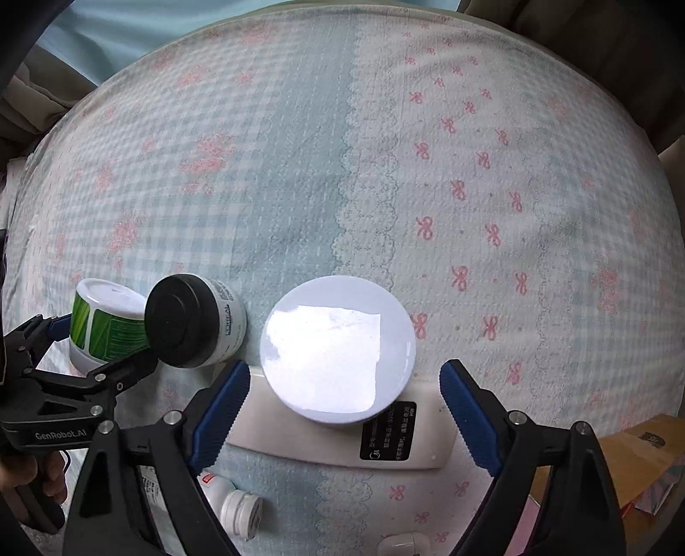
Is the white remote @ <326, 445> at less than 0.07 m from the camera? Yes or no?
no
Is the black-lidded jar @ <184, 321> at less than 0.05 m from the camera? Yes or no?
no
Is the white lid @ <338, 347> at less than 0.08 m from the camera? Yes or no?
no
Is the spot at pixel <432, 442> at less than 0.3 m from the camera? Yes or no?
yes
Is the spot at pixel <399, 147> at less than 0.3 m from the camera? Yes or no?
yes
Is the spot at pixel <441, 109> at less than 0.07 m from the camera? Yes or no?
no
